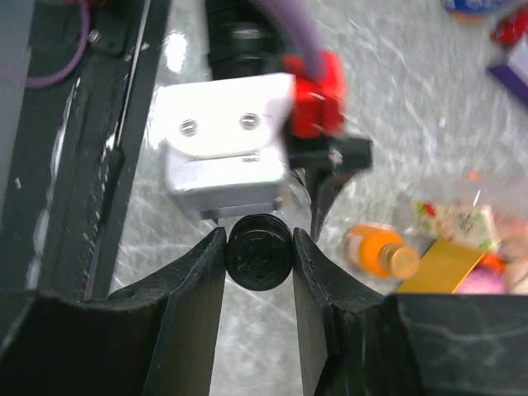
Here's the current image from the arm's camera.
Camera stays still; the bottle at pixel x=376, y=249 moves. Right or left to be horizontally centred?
left
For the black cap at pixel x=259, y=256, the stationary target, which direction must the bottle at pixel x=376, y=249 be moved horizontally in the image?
left
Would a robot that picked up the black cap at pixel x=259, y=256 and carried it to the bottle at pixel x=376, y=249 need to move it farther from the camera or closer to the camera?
farther
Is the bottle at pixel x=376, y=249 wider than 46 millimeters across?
yes
